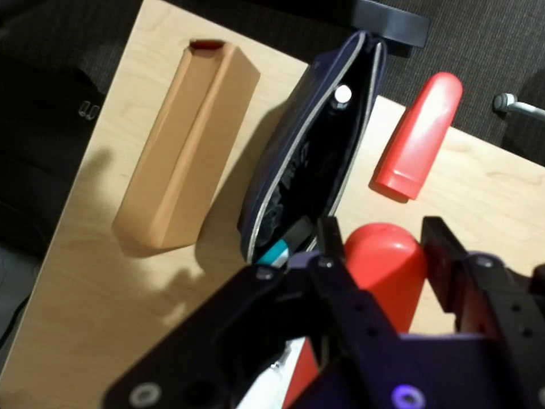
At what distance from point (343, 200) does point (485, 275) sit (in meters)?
0.268

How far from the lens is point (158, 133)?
0.352m

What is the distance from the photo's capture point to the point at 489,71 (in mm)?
1143

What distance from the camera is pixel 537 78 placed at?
114.8cm

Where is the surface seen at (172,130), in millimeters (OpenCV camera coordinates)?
(-76, -57, 331)

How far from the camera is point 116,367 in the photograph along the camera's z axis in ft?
1.260

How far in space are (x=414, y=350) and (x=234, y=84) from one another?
0.905 feet

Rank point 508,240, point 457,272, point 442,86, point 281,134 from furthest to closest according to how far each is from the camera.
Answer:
point 508,240, point 442,86, point 281,134, point 457,272

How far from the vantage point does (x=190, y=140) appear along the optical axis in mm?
306

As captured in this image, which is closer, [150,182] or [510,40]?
[150,182]

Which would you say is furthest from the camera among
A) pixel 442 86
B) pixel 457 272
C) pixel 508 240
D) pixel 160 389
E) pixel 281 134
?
pixel 508 240

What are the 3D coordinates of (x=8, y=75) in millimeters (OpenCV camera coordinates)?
(-534, -262, 899)

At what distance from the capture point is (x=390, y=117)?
37.8cm

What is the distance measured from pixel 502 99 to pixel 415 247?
3.841 feet

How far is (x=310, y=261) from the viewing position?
5.07 inches

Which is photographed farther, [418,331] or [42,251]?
[42,251]

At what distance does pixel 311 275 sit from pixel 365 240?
0.045 metres

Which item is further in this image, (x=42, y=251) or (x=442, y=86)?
(x=42, y=251)

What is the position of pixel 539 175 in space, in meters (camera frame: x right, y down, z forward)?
(0.260, -0.028, 0.387)

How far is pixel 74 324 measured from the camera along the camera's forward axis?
38.1 centimetres

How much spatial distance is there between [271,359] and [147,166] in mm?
251

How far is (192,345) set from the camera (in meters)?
0.093

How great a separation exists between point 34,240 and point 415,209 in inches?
31.97
